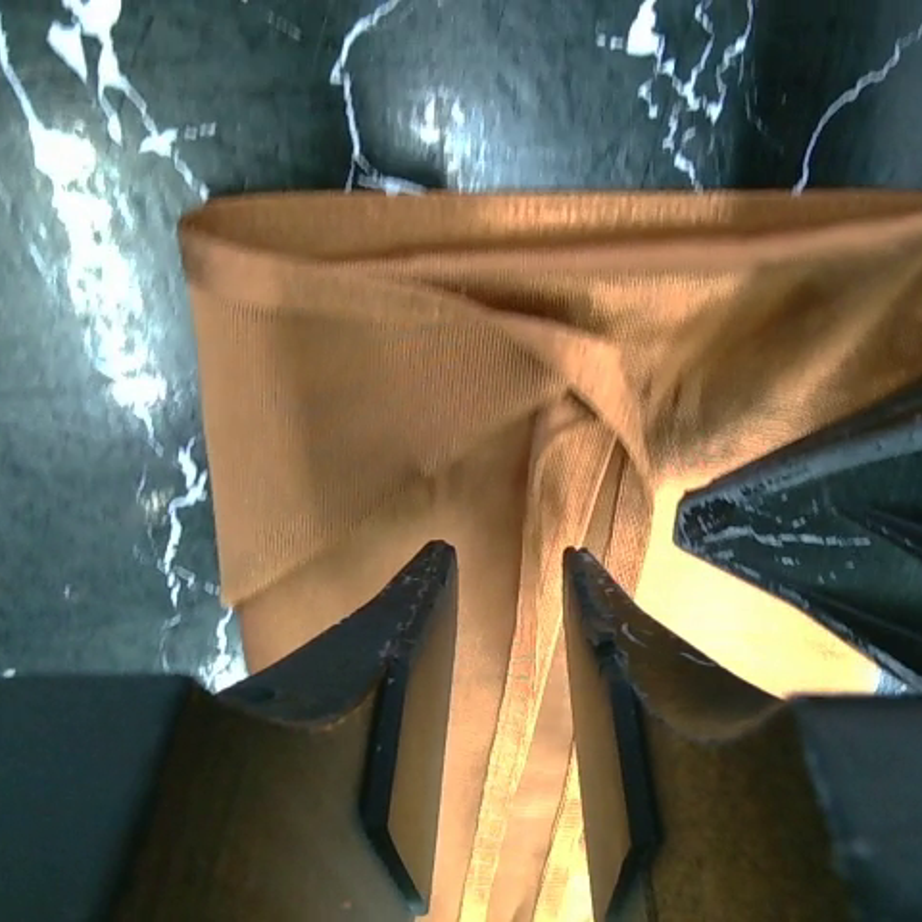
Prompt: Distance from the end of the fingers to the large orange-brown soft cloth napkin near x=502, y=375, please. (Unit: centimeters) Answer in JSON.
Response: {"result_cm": 3.7}

